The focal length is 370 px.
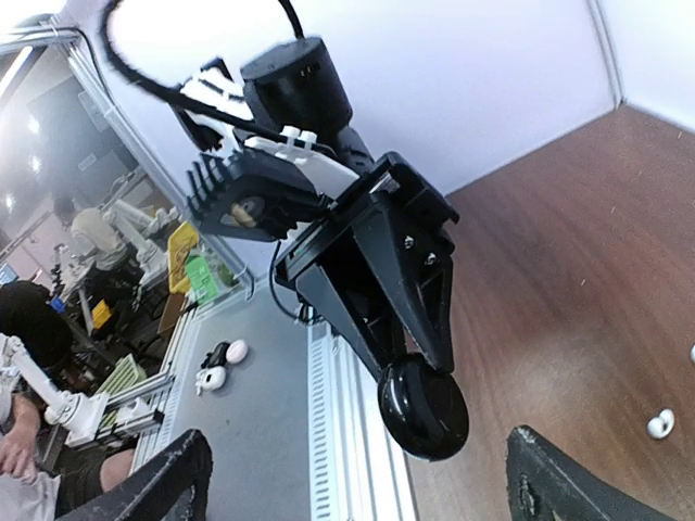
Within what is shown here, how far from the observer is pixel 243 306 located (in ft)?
2.698

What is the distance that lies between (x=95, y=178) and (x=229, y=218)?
0.819 metres

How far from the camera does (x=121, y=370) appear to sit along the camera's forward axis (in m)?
1.034

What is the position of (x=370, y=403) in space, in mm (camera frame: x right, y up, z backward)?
(24, -190, -459)

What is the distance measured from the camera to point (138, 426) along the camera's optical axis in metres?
0.651

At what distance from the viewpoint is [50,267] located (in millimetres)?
2942

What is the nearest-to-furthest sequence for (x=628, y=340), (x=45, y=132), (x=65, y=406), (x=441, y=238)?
(x=441, y=238) < (x=628, y=340) < (x=45, y=132) < (x=65, y=406)

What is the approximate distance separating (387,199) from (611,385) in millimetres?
324

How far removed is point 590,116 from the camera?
717 mm

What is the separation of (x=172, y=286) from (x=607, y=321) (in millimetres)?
1065

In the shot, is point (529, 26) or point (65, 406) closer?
point (529, 26)

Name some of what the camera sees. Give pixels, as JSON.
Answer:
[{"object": "white earbud", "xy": [660, 423]}]

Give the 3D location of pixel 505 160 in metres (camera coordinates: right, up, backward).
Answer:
(0.345, 0.222, -0.765)

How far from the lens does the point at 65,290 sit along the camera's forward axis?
2.881m

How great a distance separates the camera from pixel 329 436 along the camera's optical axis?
44.8 cm

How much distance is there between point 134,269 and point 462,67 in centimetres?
345.4

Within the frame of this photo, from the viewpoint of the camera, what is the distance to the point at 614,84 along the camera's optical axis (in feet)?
2.164

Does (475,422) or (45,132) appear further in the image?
(45,132)
